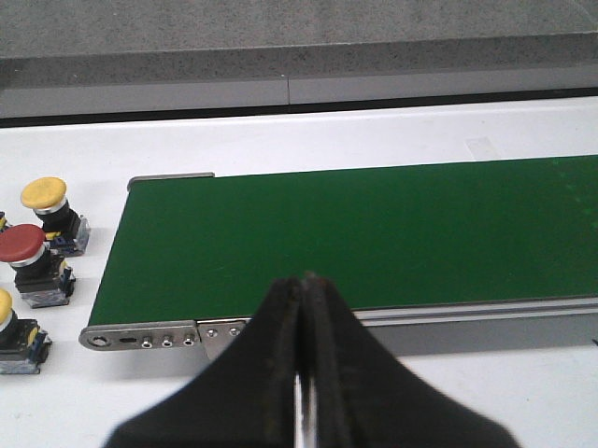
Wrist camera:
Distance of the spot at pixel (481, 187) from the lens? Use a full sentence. The spot at pixel (481, 187) sits 404mm from the camera.
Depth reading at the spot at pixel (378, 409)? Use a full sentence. The camera's distance to the spot at pixel (378, 409) comes out to 63mm.
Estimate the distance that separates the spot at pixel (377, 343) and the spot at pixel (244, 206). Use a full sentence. As the crow flies, the spot at pixel (377, 343) to the spot at pixel (244, 206) is 322mm.
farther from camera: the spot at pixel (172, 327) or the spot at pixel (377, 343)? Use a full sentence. Looking at the spot at pixel (172, 327) and the spot at pixel (377, 343), the one further back is the spot at pixel (172, 327).
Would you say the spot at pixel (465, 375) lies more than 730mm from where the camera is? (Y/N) N
